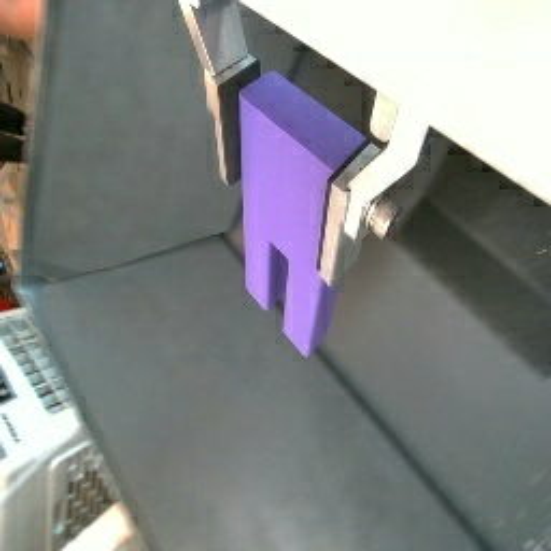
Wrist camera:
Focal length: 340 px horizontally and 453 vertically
When the surface at (54, 429) and the surface at (302, 388) are compared by camera distance, the farther is the surface at (54, 429).
Measured from the camera, the surface at (530, 255) is 23.5cm away.
The depth of the surface at (138, 209) is 37.1cm.
The photo places the surface at (483, 272) at a depth of 24.1cm.
Going straight from the surface at (54, 429) to the surface at (302, 388) covers 66.0cm.
